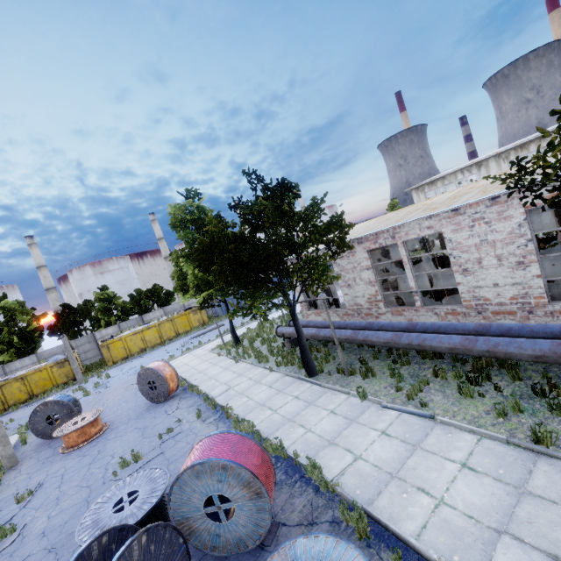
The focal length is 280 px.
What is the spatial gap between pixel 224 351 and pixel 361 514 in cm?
1667

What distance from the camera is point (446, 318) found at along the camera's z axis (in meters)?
11.9

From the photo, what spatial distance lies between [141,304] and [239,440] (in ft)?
138

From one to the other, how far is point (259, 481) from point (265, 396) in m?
6.48

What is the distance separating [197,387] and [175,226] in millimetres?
11109

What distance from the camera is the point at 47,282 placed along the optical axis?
57188 millimetres

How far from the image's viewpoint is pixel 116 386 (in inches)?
841

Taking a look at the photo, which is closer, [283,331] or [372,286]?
[372,286]

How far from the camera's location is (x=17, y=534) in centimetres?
809

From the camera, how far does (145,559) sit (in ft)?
14.0

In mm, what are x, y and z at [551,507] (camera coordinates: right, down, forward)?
(4473, 3751, 4625)

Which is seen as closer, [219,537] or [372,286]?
[219,537]

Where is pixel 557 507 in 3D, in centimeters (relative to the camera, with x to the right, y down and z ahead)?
(455, 373, 461)

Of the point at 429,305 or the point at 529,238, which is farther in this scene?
the point at 429,305

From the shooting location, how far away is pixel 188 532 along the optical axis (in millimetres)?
5625

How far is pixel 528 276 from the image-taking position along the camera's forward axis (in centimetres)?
928

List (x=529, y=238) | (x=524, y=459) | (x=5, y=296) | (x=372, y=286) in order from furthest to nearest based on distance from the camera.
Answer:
(x=5, y=296), (x=372, y=286), (x=529, y=238), (x=524, y=459)

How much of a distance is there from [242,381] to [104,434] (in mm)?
6893

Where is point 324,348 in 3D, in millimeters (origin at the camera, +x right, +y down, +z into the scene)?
(2154, 3305, 13648)

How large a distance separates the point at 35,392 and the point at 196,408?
24.2 metres

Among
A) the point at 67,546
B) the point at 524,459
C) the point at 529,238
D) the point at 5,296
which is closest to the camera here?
the point at 524,459

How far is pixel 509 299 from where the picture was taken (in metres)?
9.89

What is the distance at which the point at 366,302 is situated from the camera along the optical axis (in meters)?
15.1
